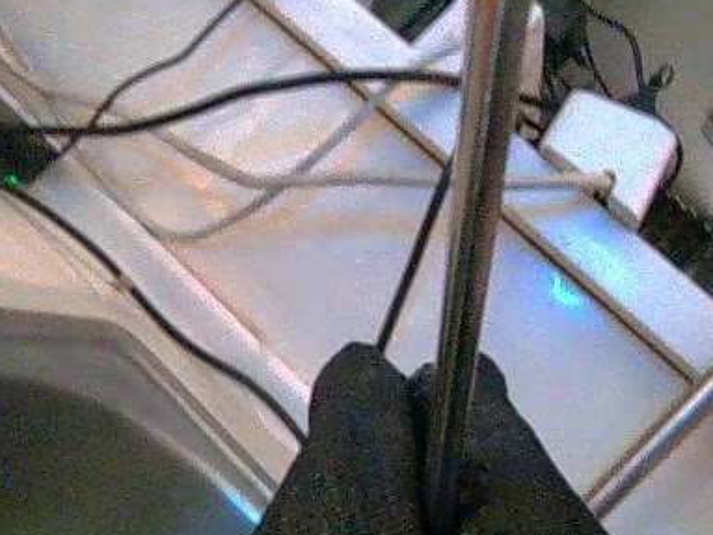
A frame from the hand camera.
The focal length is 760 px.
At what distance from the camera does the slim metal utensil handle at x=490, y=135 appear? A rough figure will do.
60mm
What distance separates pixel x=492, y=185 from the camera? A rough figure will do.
61mm
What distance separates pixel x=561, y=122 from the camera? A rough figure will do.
421mm
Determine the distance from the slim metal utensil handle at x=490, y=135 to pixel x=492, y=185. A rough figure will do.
4mm
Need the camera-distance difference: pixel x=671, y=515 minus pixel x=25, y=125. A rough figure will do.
-66mm
